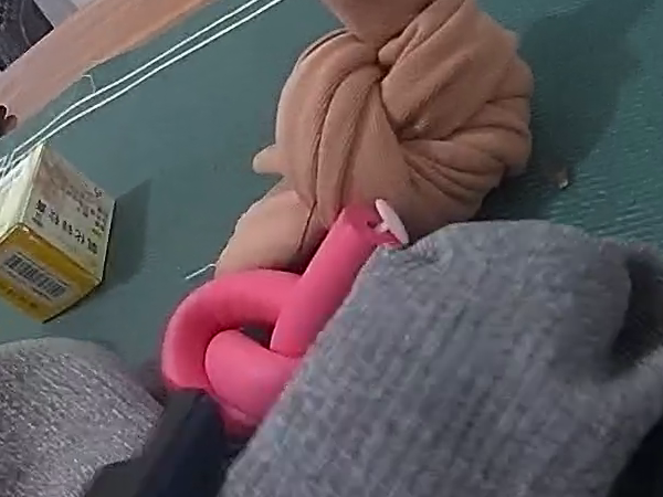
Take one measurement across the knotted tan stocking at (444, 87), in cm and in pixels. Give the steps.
True size ≈ 5.8 cm
Edges: (296, 61), (530, 103)
Apparent size = √((530 − 296)² + (103 − 61)²) = 238 px
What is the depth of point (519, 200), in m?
0.170
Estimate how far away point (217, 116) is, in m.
0.275
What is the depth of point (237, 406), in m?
0.149
